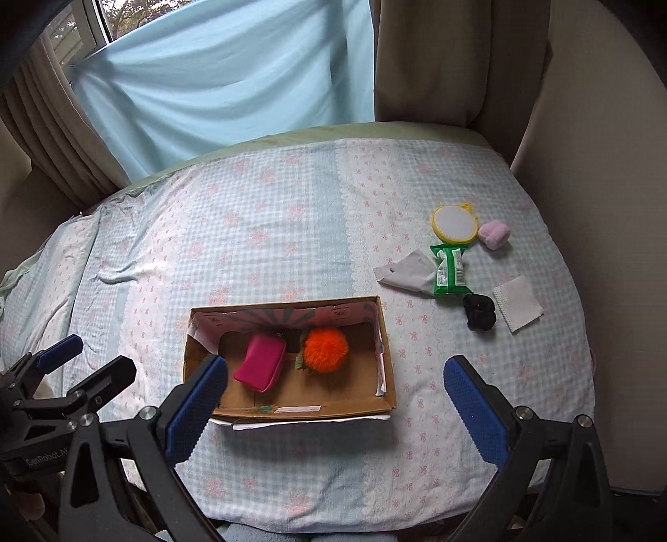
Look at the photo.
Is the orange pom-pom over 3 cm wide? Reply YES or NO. YES
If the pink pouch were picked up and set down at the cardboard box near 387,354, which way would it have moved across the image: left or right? right
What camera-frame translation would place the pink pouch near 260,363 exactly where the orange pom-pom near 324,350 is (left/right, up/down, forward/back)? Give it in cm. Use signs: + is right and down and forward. +10.7, -3.0, -1.3
